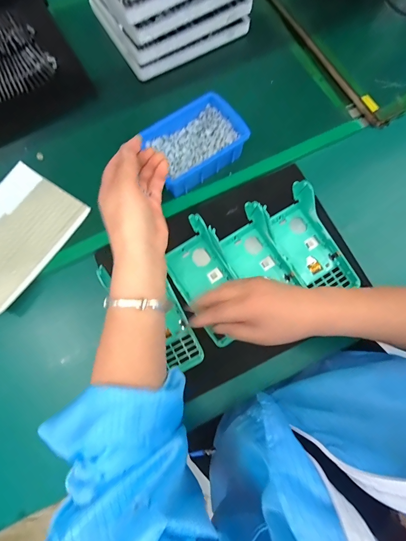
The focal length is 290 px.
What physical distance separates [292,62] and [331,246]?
345 mm

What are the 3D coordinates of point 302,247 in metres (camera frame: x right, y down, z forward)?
(0.151, -0.035, 0.439)

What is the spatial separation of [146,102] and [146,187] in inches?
11.42

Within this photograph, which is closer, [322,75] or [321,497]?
[321,497]

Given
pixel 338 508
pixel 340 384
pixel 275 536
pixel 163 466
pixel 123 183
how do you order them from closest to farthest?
pixel 338 508 → pixel 275 536 → pixel 163 466 → pixel 123 183 → pixel 340 384

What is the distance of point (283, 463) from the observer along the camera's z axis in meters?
0.204

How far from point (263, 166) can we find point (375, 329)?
307 millimetres

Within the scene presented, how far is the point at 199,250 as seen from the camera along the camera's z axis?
1.427ft

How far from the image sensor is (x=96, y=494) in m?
0.219

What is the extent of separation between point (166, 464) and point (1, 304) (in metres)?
0.319

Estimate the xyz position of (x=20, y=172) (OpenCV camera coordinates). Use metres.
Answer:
(-0.287, -0.154, 0.455)

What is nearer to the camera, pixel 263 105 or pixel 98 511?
pixel 98 511

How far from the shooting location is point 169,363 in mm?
400

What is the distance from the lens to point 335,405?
282mm

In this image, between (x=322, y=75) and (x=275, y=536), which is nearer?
(x=275, y=536)

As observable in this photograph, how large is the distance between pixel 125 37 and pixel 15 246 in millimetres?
374

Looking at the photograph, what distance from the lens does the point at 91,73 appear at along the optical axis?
0.511 metres

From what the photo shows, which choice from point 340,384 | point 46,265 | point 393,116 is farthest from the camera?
point 393,116

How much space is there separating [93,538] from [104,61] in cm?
65.1

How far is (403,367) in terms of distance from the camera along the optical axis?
266 millimetres

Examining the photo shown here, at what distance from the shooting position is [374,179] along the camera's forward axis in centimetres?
69.2

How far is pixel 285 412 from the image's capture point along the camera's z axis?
1.008 feet

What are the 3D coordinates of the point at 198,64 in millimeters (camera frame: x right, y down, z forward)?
(-9, -380, 535)
